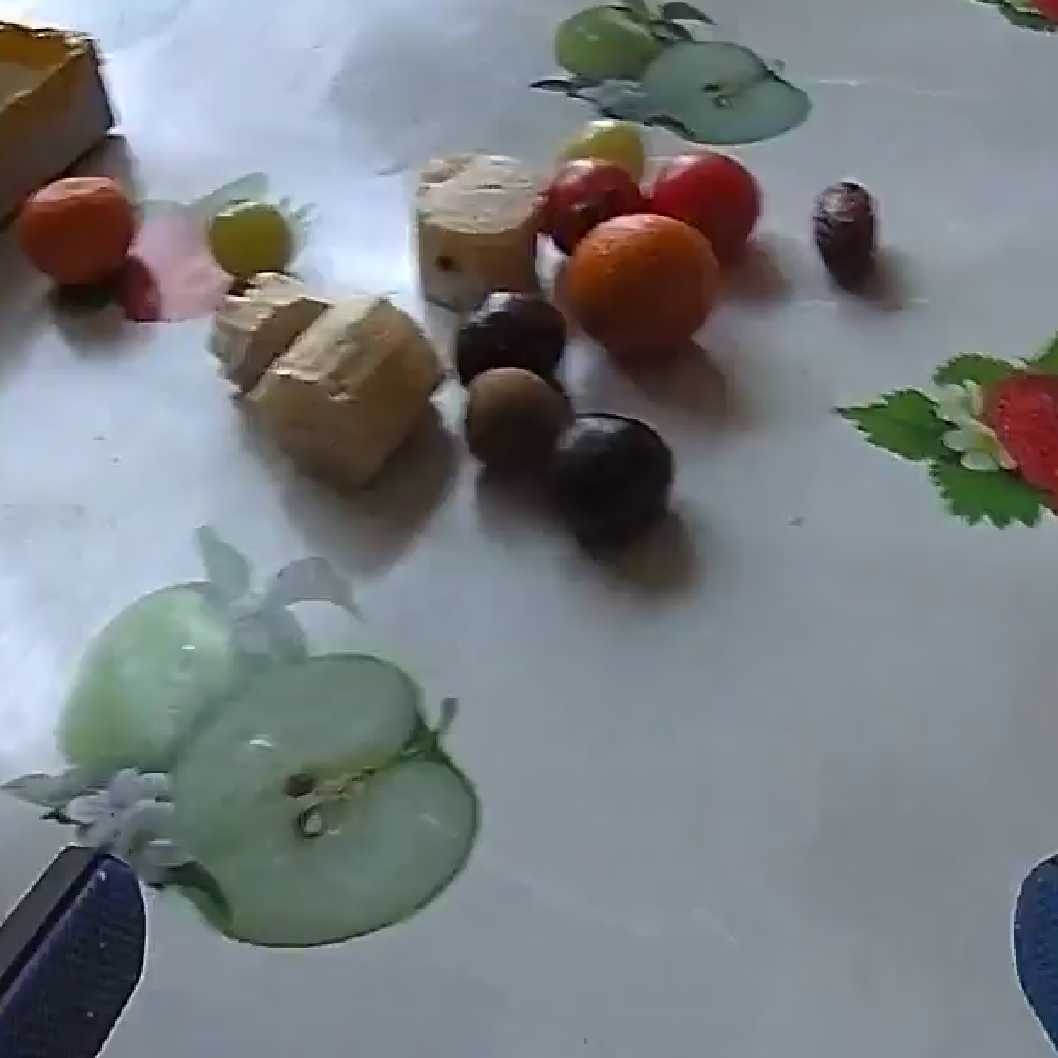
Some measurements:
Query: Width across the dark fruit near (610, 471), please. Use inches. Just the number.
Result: 1.0
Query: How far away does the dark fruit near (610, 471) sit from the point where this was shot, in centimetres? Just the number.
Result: 20.7
